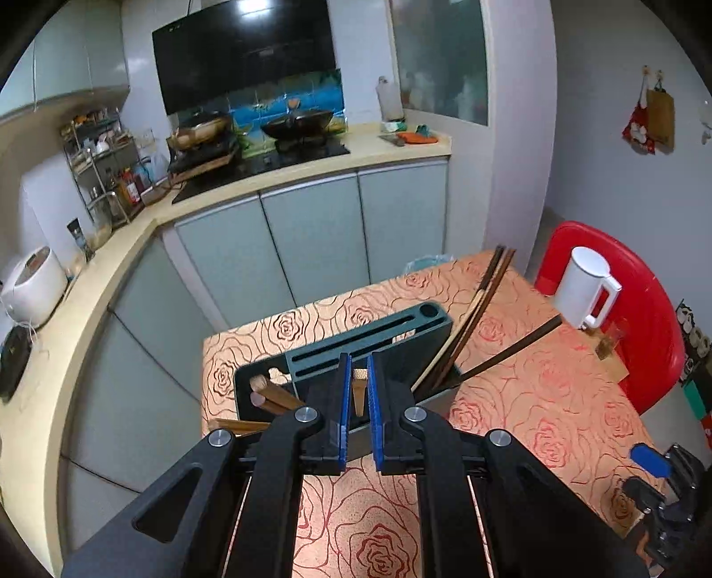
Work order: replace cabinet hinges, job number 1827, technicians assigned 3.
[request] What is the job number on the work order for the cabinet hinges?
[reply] Job number 1827
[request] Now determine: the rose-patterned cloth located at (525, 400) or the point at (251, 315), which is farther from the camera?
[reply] The point at (251, 315)
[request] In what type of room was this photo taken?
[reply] A kitchen
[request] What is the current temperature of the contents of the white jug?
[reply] The temperature of the jug's contents cannot be determined from the photo.
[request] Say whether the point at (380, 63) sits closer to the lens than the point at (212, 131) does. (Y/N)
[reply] N
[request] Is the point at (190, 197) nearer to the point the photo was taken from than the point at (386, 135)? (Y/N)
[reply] Y
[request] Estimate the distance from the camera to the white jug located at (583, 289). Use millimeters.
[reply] About 558 millimeters
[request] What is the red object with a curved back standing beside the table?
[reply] A chair
